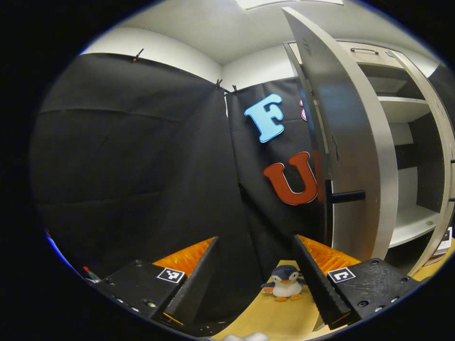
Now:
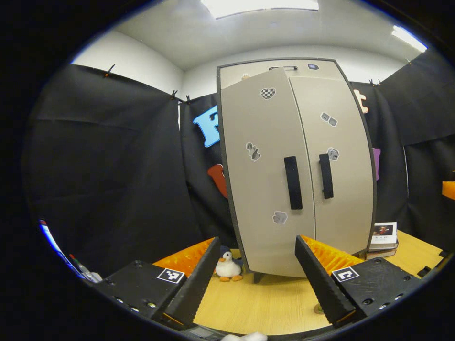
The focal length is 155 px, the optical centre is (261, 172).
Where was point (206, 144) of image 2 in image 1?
[262, 140]
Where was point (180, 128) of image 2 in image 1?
[229, 121]
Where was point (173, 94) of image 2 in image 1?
[217, 83]
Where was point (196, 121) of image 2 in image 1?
[247, 112]
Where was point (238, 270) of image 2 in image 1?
[300, 289]
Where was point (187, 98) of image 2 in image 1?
[234, 88]
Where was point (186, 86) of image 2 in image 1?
[228, 79]
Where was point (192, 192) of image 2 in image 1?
[245, 194]
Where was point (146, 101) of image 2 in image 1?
[186, 87]
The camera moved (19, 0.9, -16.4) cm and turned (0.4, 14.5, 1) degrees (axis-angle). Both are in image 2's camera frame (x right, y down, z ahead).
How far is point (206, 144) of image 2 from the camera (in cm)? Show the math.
Match in image 1: (262, 140)
Lens distortion: too large to triangulate
Estimated depth ≈ 123.7 cm
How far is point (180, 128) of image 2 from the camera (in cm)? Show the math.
Match in image 1: (229, 121)
Lens distortion: too large to triangulate
Estimated depth ≈ 118.2 cm
